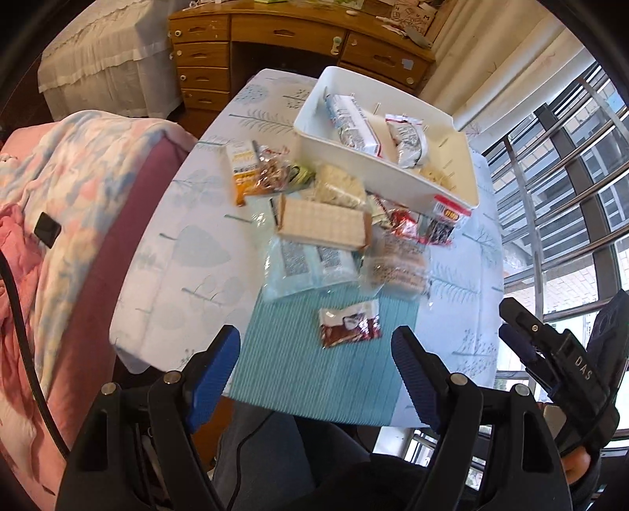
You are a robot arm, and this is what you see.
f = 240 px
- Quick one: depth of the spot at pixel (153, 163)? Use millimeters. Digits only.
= 483
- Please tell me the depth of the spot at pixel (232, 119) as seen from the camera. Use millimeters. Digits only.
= 381
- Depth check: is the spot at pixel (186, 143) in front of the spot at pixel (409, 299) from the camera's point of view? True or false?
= false
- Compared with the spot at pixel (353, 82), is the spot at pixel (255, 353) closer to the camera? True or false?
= true
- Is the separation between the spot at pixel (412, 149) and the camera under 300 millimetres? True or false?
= false
